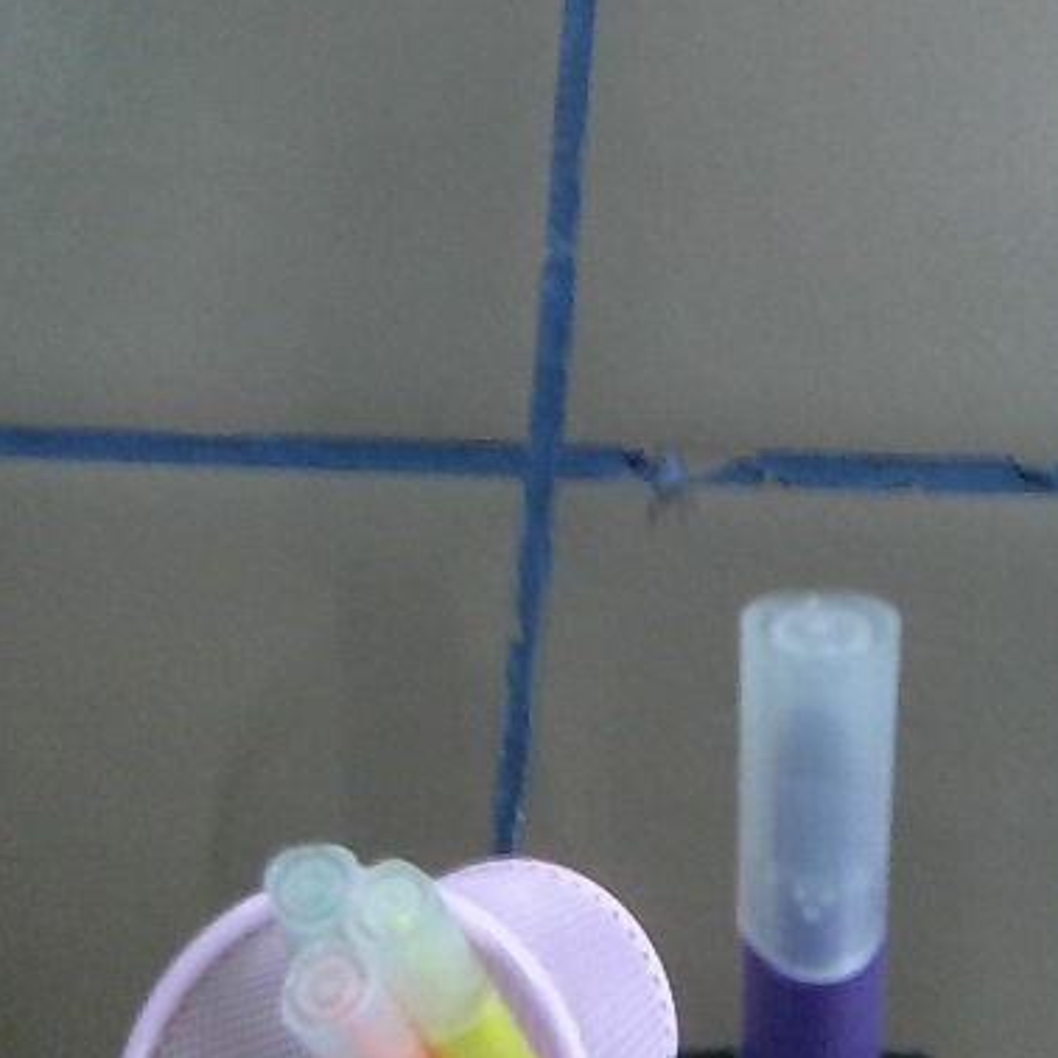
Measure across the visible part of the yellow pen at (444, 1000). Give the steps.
Real span ≈ 1.5 cm
Opposite edges: (412, 1021), (488, 974)
Span in the image = √((488 − 412)² + (1021 − 974)²) = 89 px
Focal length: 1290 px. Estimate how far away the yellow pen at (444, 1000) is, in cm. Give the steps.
Distance = focal length × real span ÷ span in the image = 1290 × 1.5 ÷ 89 = 21.7 cm
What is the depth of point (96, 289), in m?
0.392
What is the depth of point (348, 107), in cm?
39.4
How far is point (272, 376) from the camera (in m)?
0.374
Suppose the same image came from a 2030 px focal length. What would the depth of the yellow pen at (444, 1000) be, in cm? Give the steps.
Distance = focal length × real span ÷ span in the image = 2030 × 1.5 ÷ 89 = 34.2 cm
